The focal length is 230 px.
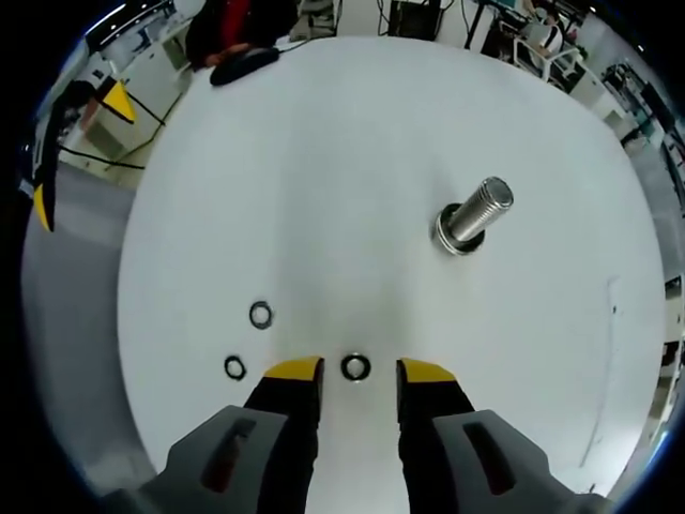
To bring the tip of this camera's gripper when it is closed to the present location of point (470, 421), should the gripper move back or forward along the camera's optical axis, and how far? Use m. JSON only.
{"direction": "back", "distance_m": 0.074}

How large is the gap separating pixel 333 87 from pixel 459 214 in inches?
7.82

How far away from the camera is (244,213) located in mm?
161

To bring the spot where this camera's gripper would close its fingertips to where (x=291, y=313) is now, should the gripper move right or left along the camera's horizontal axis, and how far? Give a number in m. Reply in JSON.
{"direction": "left", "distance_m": 0.043}

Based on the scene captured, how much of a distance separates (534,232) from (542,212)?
0.03m

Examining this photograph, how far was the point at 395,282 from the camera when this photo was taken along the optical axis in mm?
146

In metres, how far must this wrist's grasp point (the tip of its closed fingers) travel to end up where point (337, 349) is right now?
0.02

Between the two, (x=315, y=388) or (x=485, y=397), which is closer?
(x=315, y=388)

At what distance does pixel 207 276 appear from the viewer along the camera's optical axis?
0.491ft

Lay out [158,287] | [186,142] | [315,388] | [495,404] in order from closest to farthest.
[315,388] < [495,404] < [158,287] < [186,142]

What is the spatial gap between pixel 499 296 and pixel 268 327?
0.17m

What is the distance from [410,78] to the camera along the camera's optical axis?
20.1cm

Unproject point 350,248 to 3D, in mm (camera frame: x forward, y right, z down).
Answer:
(152, 0, -9)

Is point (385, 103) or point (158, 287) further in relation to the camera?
point (385, 103)

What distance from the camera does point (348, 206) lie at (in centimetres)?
16.0

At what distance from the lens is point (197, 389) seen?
12.8cm

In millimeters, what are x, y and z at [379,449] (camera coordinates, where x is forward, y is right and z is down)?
(118, 20, 131)

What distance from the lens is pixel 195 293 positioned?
0.15m

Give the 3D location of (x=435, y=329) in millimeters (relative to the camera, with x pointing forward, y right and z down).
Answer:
(138, 56, 44)

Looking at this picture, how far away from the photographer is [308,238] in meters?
0.15

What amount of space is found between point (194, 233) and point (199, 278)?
0.133 ft

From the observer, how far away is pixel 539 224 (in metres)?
0.15

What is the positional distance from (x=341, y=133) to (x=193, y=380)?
24.3 centimetres

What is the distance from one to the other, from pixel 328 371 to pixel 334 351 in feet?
0.05

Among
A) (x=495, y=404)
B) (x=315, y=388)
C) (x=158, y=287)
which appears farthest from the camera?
(x=158, y=287)

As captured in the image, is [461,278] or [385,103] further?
[385,103]

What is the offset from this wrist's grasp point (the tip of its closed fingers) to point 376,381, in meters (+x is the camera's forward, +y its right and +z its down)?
(0.006, 0.012, 0.015)
